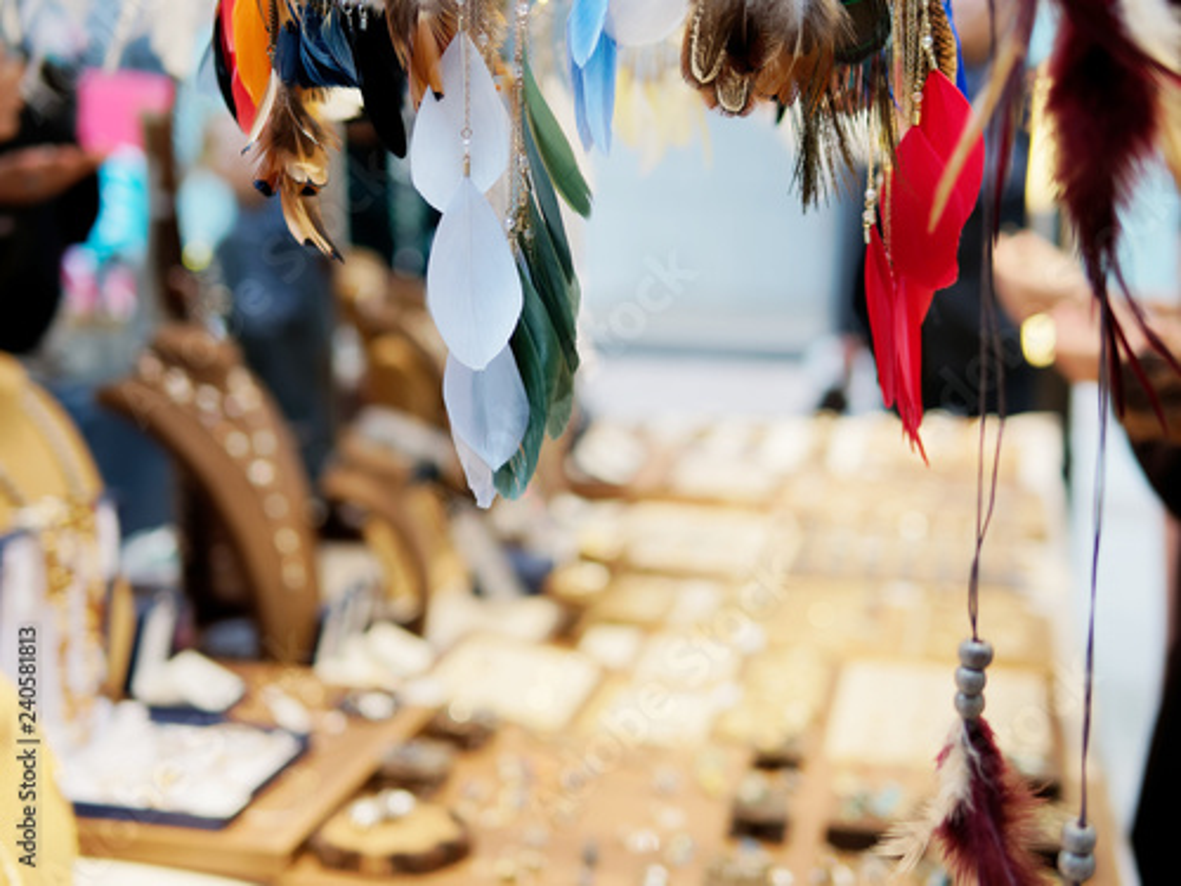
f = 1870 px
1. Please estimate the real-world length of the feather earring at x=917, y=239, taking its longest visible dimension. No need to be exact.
I make the feather earring at x=917, y=239 about 0.10 m.
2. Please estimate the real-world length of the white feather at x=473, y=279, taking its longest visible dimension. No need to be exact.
I make the white feather at x=473, y=279 about 0.05 m.
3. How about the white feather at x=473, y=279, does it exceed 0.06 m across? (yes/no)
no
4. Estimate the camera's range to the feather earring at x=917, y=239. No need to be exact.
Its depth is about 0.53 m.
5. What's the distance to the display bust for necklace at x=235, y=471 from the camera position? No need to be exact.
The depth is 1.06 m.
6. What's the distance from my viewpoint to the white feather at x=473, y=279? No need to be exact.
Somewhere near 0.52 m.
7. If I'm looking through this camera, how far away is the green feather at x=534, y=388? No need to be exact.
That's 0.54 m.
